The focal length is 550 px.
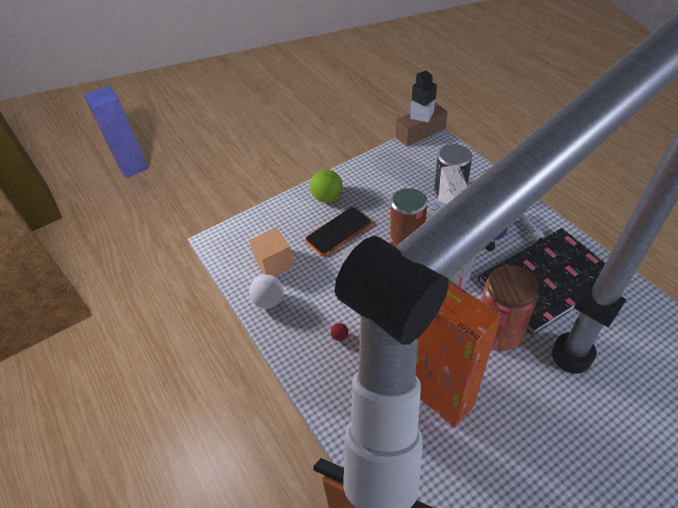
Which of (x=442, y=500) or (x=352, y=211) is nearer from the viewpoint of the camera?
(x=442, y=500)

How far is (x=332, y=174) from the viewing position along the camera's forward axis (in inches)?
48.39

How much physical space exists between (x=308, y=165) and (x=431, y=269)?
94.35 inches

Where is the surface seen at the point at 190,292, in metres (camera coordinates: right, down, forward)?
(-0.609, 0.158, 2.245)

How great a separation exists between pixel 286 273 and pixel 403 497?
2.543 feet

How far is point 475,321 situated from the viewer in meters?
0.712

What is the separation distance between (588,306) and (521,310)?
10.2 centimetres

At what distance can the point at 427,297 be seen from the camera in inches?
13.54

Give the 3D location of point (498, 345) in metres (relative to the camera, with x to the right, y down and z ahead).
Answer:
(0.285, 0.164, 0.980)

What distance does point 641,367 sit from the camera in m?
0.961

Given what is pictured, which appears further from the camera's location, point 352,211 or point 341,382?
point 352,211

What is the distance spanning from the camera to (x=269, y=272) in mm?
1126

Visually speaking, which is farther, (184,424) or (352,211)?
(184,424)

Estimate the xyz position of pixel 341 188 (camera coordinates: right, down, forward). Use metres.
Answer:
(0.007, -0.149, 1.243)

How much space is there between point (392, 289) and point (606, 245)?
2.206m

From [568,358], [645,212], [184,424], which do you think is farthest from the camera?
[184,424]

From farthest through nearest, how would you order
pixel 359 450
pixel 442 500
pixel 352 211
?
pixel 352 211 > pixel 442 500 > pixel 359 450

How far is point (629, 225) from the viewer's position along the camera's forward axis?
741 millimetres

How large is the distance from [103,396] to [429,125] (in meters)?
1.484

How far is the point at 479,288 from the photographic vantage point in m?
1.089

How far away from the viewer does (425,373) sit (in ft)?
2.858

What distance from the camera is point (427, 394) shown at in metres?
0.912

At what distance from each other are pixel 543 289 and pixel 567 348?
144 millimetres
